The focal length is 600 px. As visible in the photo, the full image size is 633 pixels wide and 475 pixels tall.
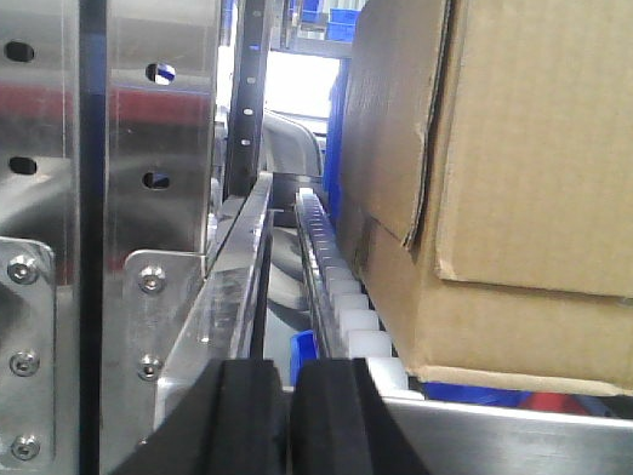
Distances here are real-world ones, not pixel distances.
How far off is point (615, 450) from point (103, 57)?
242mm

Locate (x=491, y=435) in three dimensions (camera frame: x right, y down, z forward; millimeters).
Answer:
(56, 63, 197)

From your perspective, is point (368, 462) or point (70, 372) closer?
point (368, 462)

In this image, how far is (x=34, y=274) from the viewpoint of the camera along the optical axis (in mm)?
273

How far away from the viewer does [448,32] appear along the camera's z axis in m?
0.25

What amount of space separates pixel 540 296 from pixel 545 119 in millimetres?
74

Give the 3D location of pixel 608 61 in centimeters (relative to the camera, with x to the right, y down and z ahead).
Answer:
(11.3, -6.9, 24.0)

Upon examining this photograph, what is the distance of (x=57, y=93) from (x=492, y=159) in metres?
0.18

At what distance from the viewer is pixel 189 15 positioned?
245 mm

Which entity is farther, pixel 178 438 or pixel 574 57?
pixel 574 57

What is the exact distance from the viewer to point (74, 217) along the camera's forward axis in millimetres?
268

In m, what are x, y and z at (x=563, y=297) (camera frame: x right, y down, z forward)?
(0.104, 0.025, 0.262)

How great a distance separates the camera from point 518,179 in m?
0.25

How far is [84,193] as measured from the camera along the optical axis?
0.874ft

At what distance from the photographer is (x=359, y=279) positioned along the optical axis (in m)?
0.42

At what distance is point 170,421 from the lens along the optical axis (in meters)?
0.08

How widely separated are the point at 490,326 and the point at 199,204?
0.460ft

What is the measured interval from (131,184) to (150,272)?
1.72 inches

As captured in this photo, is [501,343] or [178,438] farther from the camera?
[501,343]

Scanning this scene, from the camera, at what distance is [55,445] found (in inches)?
11.89
